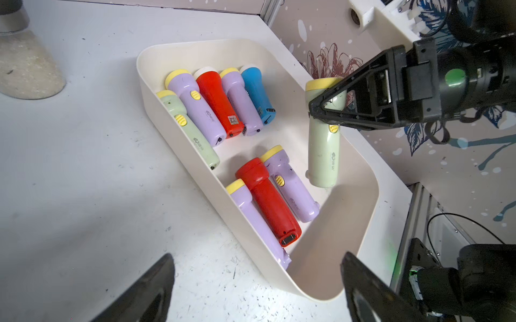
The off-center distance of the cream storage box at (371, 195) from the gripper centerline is 196 mm right.
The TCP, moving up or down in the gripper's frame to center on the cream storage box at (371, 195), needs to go 105 mm down.
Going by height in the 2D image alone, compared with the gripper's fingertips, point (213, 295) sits lower.
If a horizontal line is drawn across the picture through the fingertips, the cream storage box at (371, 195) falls above it.
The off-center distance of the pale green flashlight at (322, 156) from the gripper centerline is 77 mm right.
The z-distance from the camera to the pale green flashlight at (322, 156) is 212 mm.
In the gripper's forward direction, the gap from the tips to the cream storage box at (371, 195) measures 186 mm.
